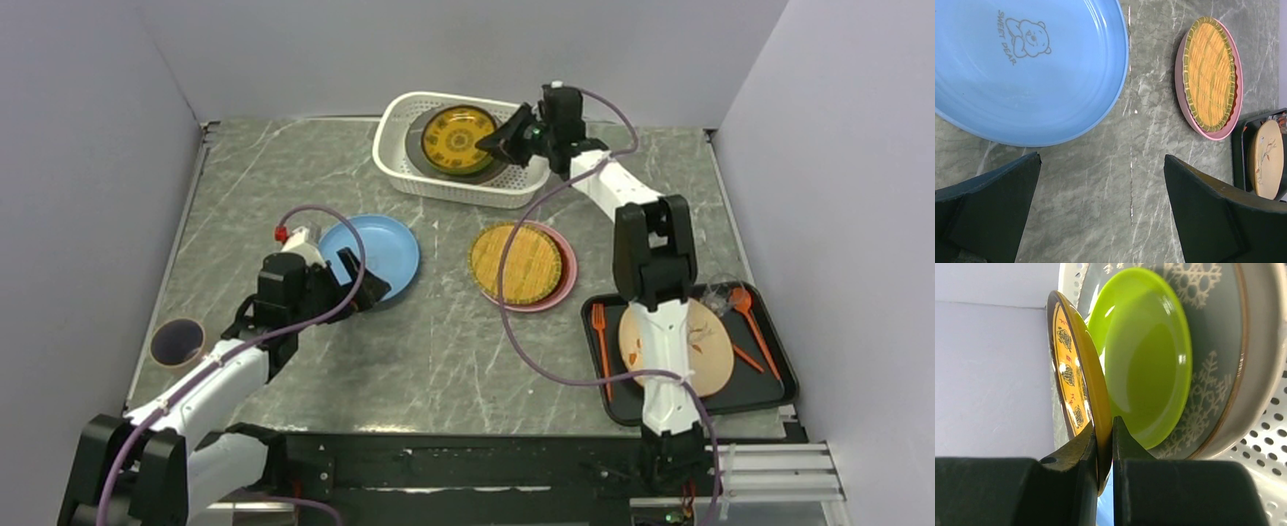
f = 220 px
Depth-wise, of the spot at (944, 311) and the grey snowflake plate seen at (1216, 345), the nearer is the grey snowflake plate seen at (1216, 345).
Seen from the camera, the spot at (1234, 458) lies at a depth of 0.20 m.
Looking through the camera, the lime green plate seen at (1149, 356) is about 0.17 m away.
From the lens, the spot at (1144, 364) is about 0.18 m away.
